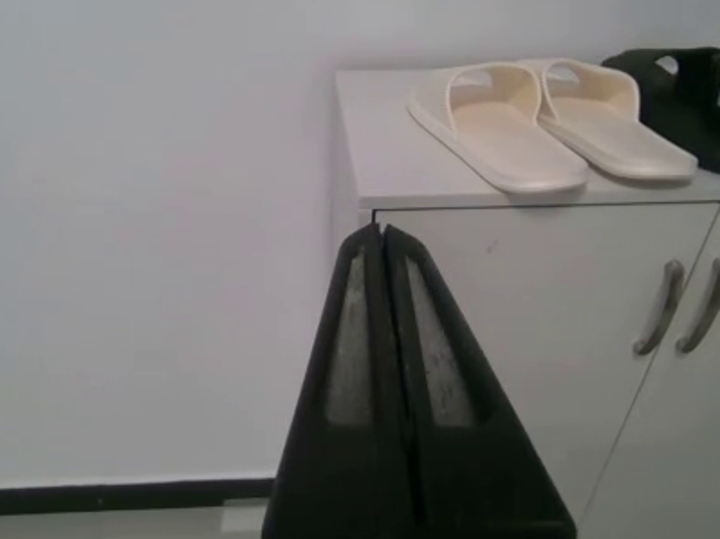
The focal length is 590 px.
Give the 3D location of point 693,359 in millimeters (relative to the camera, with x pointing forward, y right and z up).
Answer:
(418, 232, -63)

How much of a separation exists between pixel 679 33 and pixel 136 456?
760mm

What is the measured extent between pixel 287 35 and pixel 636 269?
1.048 feet

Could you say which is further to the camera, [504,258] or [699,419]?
[699,419]

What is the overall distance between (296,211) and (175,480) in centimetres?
44.1

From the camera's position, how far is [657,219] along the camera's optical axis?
0.345 m

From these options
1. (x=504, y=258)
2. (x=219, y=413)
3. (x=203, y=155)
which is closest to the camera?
(x=504, y=258)

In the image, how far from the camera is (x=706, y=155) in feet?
1.152

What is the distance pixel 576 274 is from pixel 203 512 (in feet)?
2.145

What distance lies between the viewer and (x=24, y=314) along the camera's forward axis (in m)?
0.601

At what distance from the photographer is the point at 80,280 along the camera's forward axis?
0.584 meters

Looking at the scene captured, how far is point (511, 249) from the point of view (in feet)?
1.117

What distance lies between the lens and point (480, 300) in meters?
0.359

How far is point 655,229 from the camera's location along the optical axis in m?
0.349

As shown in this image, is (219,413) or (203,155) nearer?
(203,155)

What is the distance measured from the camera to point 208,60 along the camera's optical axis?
0.482m

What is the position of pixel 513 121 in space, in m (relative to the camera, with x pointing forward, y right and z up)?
(0.370, 0.095, 0.092)

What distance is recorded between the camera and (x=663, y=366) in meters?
0.420

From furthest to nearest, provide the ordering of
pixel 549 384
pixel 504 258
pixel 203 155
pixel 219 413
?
1. pixel 219 413
2. pixel 203 155
3. pixel 549 384
4. pixel 504 258

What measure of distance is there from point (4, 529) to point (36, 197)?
511 millimetres

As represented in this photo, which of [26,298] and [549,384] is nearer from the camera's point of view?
[549,384]

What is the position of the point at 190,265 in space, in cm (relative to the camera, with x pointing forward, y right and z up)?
(59.1, -17.3, 0.4)

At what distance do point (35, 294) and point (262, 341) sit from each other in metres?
0.241
